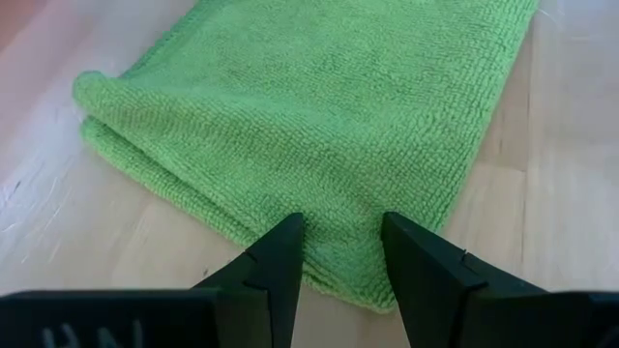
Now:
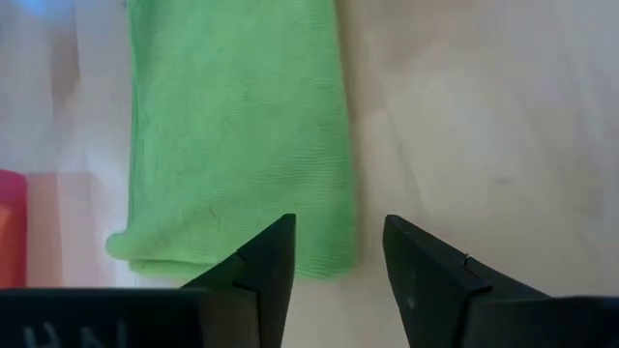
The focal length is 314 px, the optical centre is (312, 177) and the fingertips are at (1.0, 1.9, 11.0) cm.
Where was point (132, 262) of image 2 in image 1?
[89, 121]
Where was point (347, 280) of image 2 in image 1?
[372, 320]
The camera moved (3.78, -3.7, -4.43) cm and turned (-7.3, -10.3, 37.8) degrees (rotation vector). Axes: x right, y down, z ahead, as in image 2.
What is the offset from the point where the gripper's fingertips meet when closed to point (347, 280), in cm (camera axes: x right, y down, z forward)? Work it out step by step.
Same point in image 1: (372, 320)
Lens distortion: small
With the camera's turn undone = (372, 320) rotated by (7.3, 10.3, -37.8) degrees = (493, 199)
Shift in x = 493 - 347 = 146 px
Pixels from centre = 493 - 312 = 181 px
Depth = (focal length * move right - pixels from centre * move ahead) / shift = (314 * 3.78 - 181 * (-4.43)) / 146 = (1186.92 - (-801.83)) / 146 = 1988.75 / 146 = 13.6 cm
Right of the camera = (x - centre x) * depth / focal length = (347 - 312) * 13.6 / 314 = 1.5 cm
Down from the camera = (y - centre y) * depth / focal length = (280 - 177) * 13.6 / 314 = 4.5 cm
Offset = (right, down, depth) - fingertips = (1.5, 4.5, 13.6) - (1.0, 1.9, 11.0) = (0.5, 2.6, 2.6) cm
Would closing now pinch that exact spot? no
